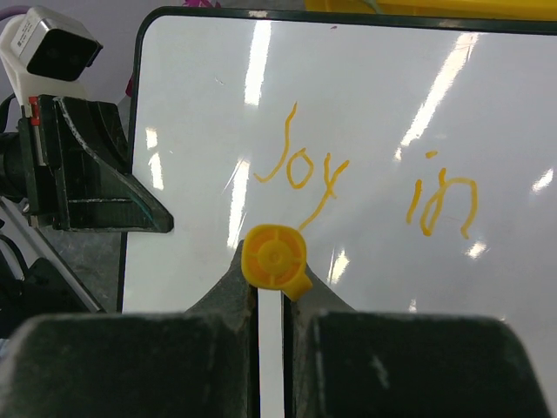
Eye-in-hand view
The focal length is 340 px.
Question: please estimate depth for the whiteboard at pixel (447, 109)
Answer: Approx. 17.3 centimetres

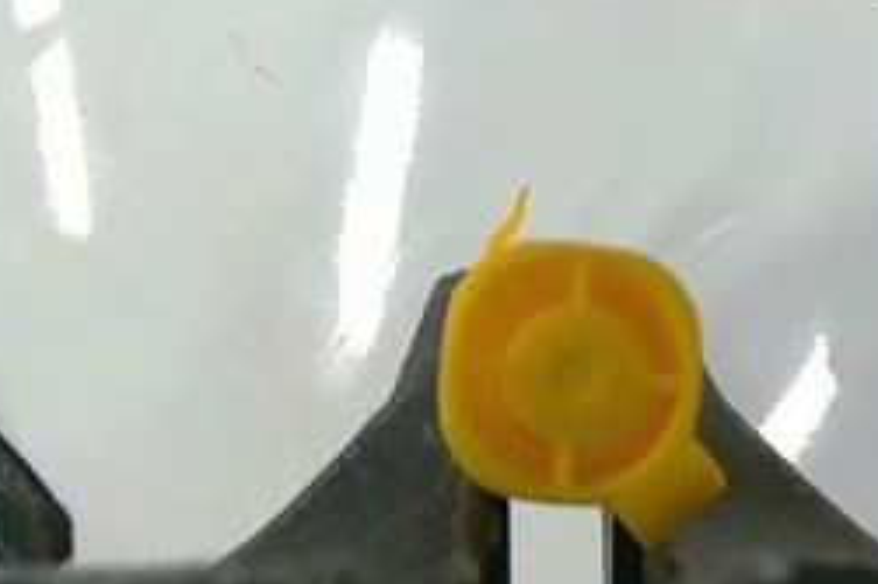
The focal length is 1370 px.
Question: please estimate depth for the yellow cap at pixel (571, 340)
Answer: Approx. 8.5 centimetres

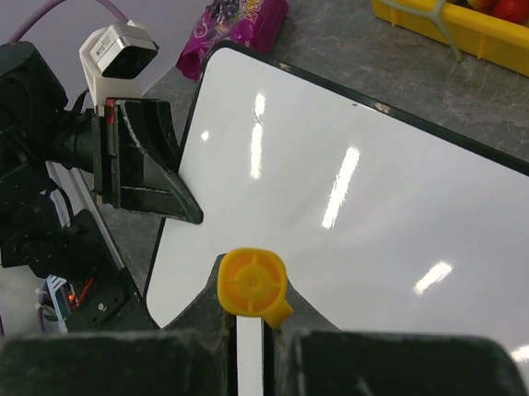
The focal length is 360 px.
Question: please estimate depth for the yellow cap at pixel (252, 273)
Answer: Approx. 8.2 centimetres

